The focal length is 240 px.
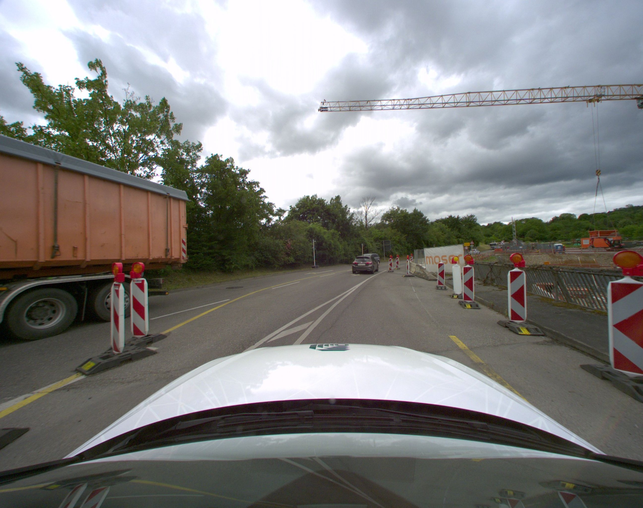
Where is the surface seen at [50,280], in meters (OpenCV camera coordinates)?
(-5.66, 0.57, 4.94)

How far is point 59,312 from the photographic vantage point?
5.12 meters

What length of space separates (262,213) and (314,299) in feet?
66.8

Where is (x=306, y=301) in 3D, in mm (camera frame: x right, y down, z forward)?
(-656, 1635, 8237)

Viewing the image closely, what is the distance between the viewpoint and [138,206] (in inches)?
264

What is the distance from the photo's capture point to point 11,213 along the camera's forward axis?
4463 millimetres

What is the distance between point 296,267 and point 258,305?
1779cm

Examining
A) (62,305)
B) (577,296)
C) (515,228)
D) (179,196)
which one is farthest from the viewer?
(515,228)

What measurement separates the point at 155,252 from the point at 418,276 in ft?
51.6

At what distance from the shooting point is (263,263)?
70.2ft

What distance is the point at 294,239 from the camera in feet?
78.6

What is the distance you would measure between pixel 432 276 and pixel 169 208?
46.0 feet

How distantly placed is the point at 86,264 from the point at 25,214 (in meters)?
1.80

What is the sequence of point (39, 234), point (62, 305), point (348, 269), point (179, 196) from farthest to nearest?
point (348, 269)
point (179, 196)
point (62, 305)
point (39, 234)

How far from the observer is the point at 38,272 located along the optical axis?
5.26 meters

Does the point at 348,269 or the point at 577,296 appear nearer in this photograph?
the point at 577,296

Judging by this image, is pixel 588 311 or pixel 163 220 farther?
pixel 163 220

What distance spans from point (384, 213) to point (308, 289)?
50747 millimetres

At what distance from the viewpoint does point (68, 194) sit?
5.28 meters

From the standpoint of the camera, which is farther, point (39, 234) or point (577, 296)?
point (577, 296)

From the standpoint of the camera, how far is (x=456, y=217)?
79975 mm

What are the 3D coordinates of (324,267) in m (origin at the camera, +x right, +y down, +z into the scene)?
(-0.13, 1.59, 26.81)

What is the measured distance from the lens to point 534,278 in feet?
25.7
